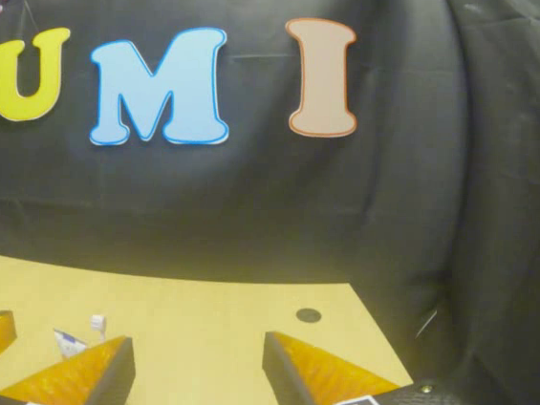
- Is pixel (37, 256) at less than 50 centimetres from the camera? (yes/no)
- No
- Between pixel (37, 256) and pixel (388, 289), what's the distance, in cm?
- 98.1 centimetres
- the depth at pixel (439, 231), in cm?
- 66.6 centimetres
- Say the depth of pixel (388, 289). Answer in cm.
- 70.0 centimetres
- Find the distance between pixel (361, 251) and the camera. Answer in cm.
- 70.8 centimetres
